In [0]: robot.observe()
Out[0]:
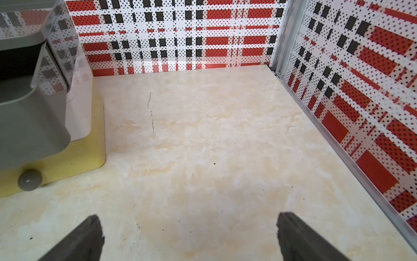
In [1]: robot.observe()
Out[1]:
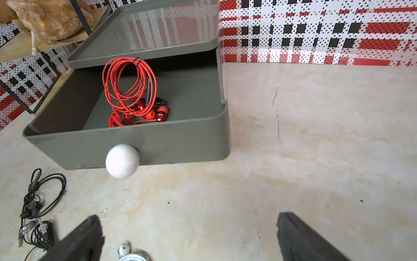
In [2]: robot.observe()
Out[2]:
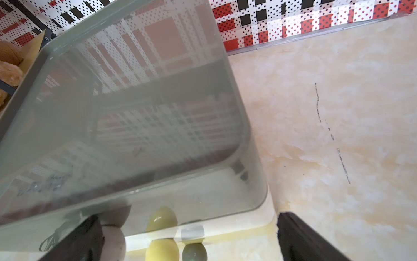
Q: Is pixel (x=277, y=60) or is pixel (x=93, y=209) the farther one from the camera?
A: The farther one is pixel (x=277, y=60).
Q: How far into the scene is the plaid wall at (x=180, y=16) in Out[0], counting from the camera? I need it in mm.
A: Roughly 503 mm.
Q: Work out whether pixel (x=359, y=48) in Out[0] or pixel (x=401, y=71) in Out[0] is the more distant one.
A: Pixel (x=359, y=48) in Out[0] sits farther back.
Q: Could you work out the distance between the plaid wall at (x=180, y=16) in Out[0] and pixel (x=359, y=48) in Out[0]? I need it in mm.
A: It comes to 415 mm.
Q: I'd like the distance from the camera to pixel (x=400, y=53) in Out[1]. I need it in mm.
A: The depth is 466 mm.
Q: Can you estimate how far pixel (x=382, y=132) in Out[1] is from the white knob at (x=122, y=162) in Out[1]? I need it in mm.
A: It's about 429 mm.
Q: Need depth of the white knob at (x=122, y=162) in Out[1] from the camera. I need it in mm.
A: Maybe 154 mm.
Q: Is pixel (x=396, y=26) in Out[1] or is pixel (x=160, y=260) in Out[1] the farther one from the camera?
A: Looks like pixel (x=396, y=26) in Out[1].
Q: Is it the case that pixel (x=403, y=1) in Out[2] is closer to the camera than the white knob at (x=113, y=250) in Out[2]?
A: No.
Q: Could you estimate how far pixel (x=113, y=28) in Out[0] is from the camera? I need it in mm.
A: The camera is 482 mm from pixel (x=113, y=28) in Out[0].
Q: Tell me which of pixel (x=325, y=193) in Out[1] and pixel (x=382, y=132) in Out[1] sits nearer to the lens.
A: Pixel (x=325, y=193) in Out[1], I think.
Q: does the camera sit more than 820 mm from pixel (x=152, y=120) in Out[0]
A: No.
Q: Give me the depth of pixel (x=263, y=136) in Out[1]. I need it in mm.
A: It's 385 mm away.
